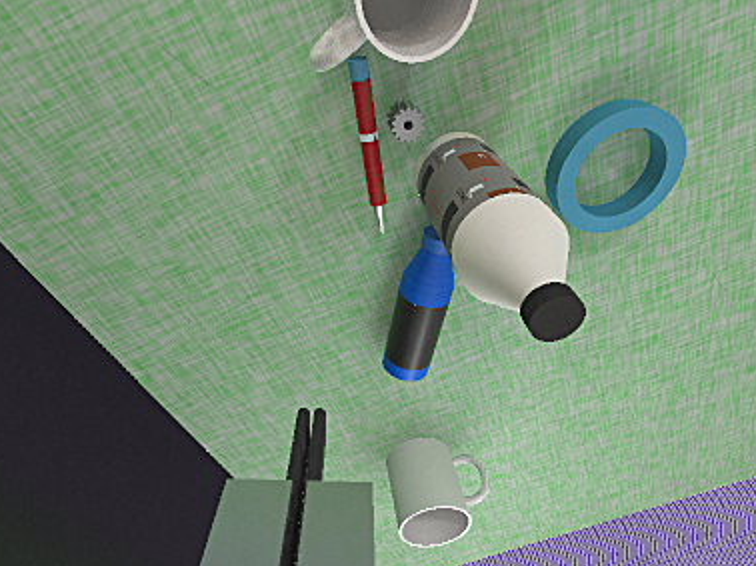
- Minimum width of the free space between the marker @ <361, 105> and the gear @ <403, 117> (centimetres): 0.9 centimeters
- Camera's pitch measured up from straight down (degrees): 34 degrees
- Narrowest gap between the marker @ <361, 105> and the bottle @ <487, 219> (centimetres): 2.6 centimeters
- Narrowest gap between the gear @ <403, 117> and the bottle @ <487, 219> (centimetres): 1.9 centimeters
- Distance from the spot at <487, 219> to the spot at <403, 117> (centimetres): 12.5 centimeters
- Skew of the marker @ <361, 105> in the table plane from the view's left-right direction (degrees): 82 degrees
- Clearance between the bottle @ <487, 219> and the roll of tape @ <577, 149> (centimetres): 4.7 centimeters
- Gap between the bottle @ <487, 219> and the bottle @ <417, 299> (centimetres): 1.0 centimeters
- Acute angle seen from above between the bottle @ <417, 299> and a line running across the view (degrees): 80 degrees
